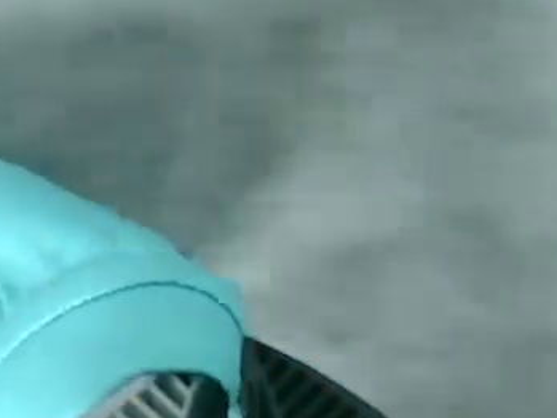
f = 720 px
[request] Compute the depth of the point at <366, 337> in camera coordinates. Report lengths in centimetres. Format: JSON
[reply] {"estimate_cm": 25.7}
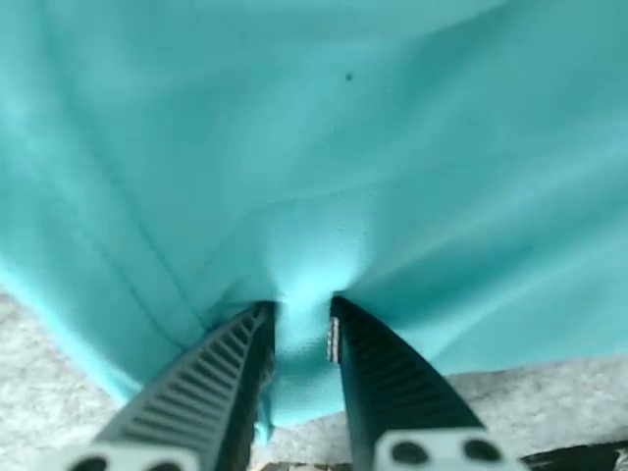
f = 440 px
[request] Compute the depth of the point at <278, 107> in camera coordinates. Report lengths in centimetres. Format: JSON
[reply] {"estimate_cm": 9.5}
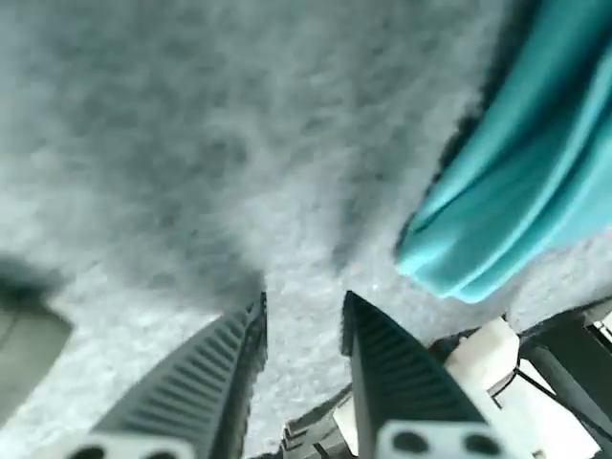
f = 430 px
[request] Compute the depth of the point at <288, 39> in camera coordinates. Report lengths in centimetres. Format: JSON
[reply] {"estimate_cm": 7.2}
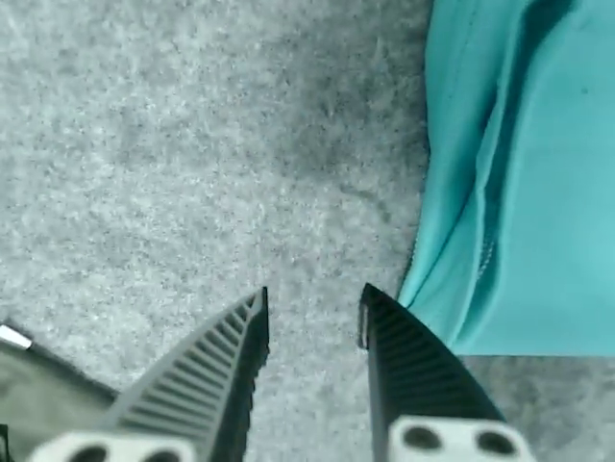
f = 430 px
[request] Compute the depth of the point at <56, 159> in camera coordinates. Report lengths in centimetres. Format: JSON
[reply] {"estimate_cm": 15.4}
